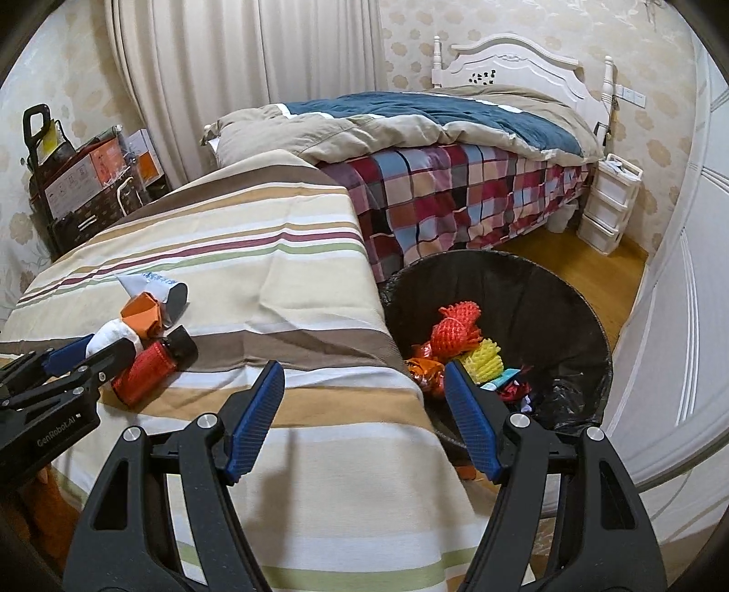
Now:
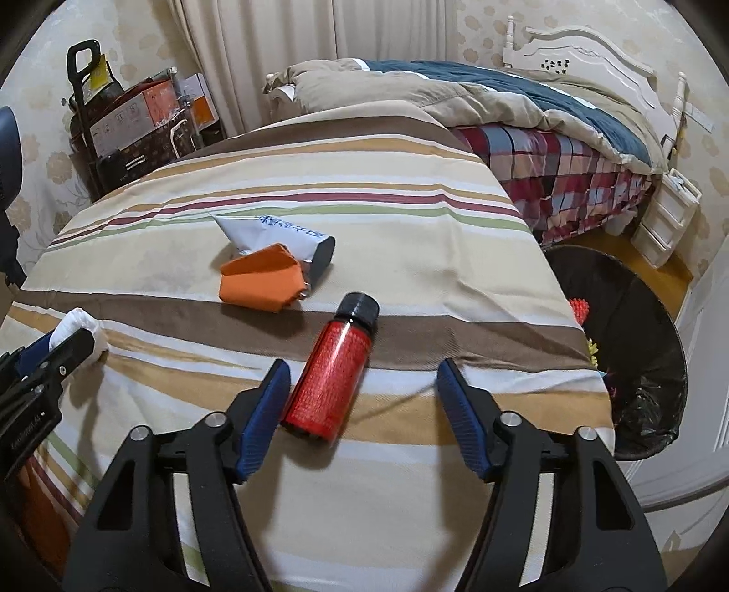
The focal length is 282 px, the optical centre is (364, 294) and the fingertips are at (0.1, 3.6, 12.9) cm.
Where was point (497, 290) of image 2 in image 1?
[291, 306]
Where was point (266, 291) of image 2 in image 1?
[138, 325]
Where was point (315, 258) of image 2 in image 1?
[168, 299]
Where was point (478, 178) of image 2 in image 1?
[330, 209]
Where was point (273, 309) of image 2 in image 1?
[143, 336]
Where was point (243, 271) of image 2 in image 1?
[130, 313]
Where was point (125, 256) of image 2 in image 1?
[71, 309]
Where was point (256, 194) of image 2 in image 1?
[159, 253]
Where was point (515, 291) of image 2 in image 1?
[309, 304]
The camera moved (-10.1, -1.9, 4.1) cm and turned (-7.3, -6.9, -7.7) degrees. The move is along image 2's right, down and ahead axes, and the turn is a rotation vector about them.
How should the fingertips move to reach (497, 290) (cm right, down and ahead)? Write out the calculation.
Match in image 1: (291, 306)
Lens distortion: too large to triangulate
Estimated depth ~ 14.6 cm
Right of the camera ~ 7.5 cm
Down from the camera ~ -0.2 cm
From the fingertips = (right, down, depth) - fingertips = (7.5, -0.2, 14.6) - (0.1, 3.6, 12.9) = (7.4, -3.8, 1.7) cm
Between the fingers? no
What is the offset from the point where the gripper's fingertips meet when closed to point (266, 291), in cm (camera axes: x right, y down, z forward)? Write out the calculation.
Match in image 1: (138, 325)
Lens distortion: too large to triangulate
Estimated depth ~ 14.1 cm
Right of the camera ~ -5.1 cm
Down from the camera ~ -0.1 cm
From the fingertips = (right, down, depth) - fingertips = (-5.1, -0.1, 14.1) - (0.1, 3.6, 12.9) = (-5.2, -3.7, 1.2) cm
Between the fingers? no
